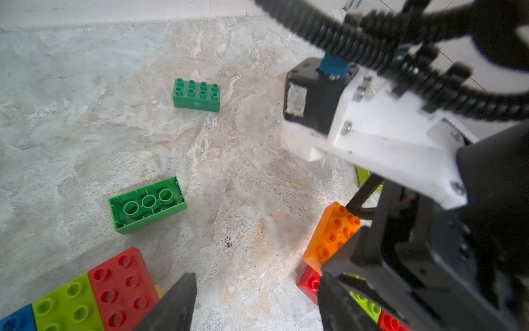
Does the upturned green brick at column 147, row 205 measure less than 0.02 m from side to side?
no
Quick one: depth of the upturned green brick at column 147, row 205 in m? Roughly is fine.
0.19 m
